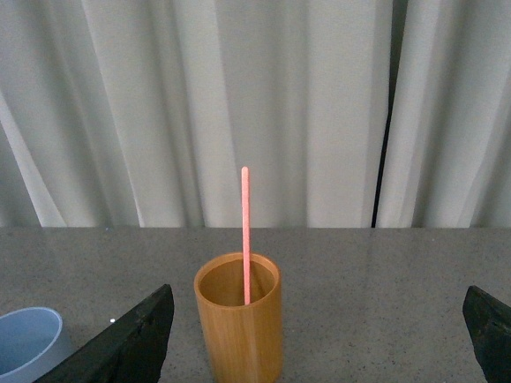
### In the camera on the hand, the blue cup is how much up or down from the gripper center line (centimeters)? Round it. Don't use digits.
Twenty-one centimetres down

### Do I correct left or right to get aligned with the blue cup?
Left

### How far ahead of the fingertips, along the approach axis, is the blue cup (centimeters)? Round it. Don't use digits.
Sixteen centimetres

